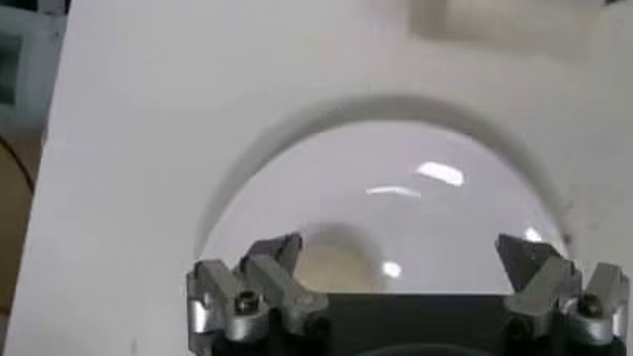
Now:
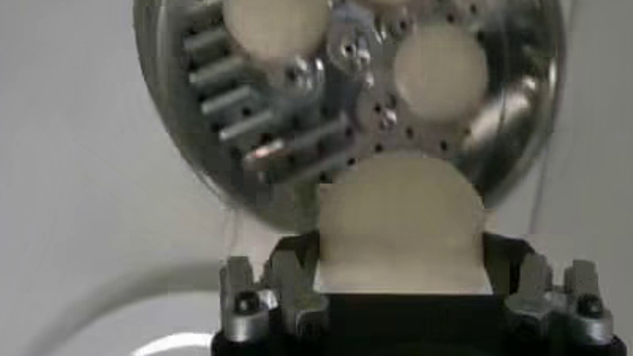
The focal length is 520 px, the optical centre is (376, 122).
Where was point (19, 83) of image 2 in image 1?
out of view
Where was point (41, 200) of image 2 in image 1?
[197, 45]
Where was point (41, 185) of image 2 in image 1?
[195, 30]
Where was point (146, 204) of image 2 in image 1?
[303, 41]
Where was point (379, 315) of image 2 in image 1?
on the gripper
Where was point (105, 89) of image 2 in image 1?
out of view
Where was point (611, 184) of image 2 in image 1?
out of view
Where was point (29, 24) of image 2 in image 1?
out of view
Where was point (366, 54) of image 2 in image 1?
out of view
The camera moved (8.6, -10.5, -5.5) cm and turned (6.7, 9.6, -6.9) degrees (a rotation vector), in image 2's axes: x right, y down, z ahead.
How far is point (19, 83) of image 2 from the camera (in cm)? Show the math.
Match in image 1: out of view, so can't triangulate
Depth by eye: about 46.3 cm
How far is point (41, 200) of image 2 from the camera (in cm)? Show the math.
Match in image 1: (197, 45)
Lens distortion: small
Without the rotation = (197, 45) rotated by (-6.7, -9.6, 6.9) degrees = (104, 75)
Shift in y = 75 - 200 = -125 px
Pixels from centre = 75 - 122 = -47 px
Depth = (focal length * move down - pixels from centre * move ahead) / shift = (520 * (-10.5) - (-47) * (-5.5)) / (-125) = (-5460 - 258.5) / (-125) = -5718.5 / (-125) = 45.7 cm
